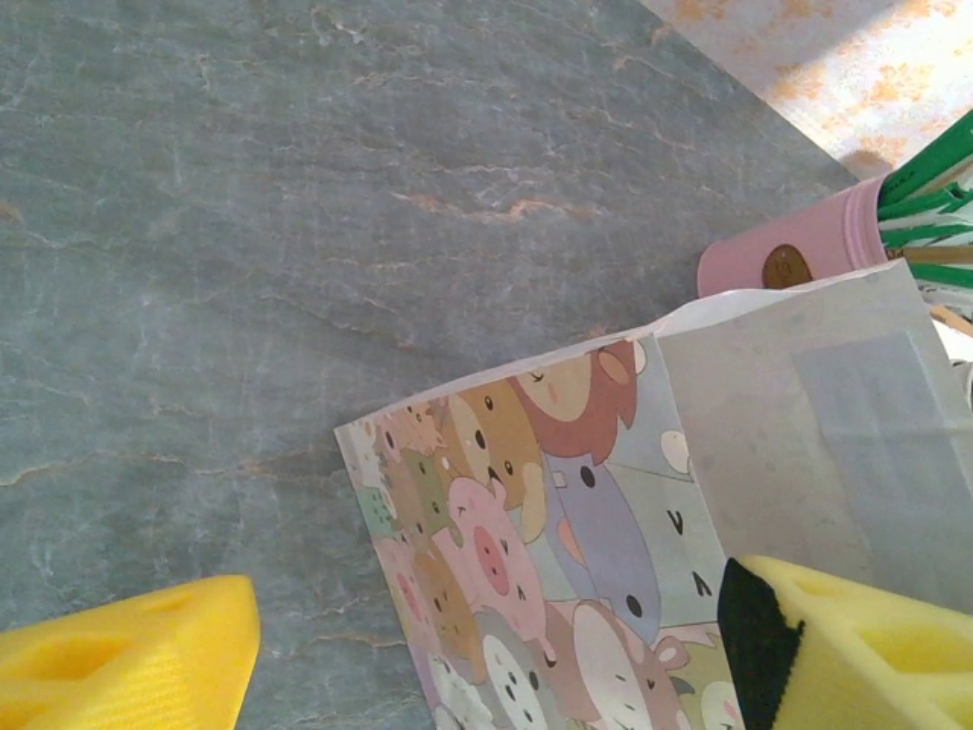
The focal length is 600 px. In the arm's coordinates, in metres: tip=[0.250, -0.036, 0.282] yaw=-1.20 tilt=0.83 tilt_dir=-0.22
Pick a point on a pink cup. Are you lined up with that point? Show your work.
Pink cup: pixel (829, 239)
Where the gripper would land if it went straight down: (234, 521)
Error right in the picture: about 0.369 m
Error up in the picture: about 0.188 m
Picture right, in the arm's axes = (cos(yaw), sin(yaw)) = (cos(-1.20), sin(-1.20)) = (0.362, -0.932)
Picture up, in the arm's axes = (-sin(yaw), cos(yaw)) = (0.932, 0.362)
Move = error right * picture right + error up * picture up = 0.369 * (0.362, -0.932) + 0.188 * (0.932, 0.362) = (0.309, -0.276) m
Goal = tip + move = (0.250, -0.036) + (0.309, -0.276) = (0.559, -0.312) m
Length of the move = sqrt(0.309^2 + (-0.276)^2) = 0.414 m
Lined up (within 0.02 m)? 0.414 >= 0.02, so no
